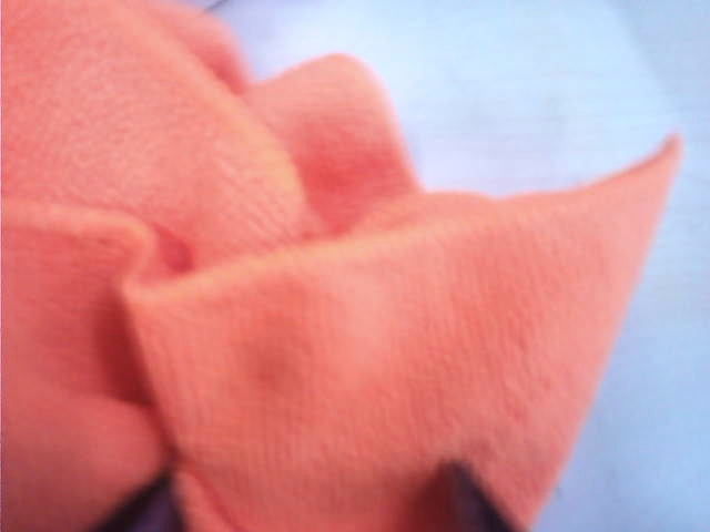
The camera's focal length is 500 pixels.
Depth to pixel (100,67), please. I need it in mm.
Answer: The depth is 109 mm.
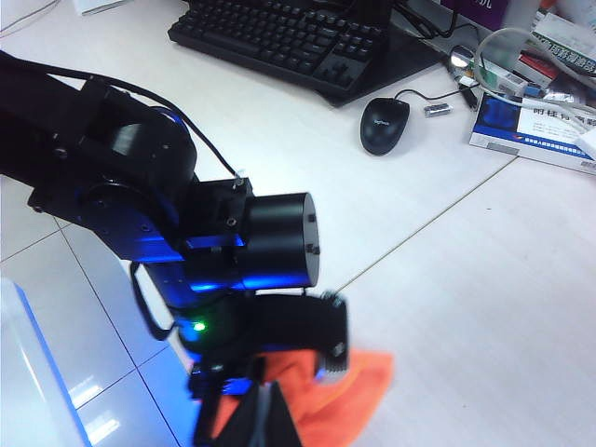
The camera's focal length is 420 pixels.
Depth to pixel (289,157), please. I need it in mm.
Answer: The depth is 590 mm.
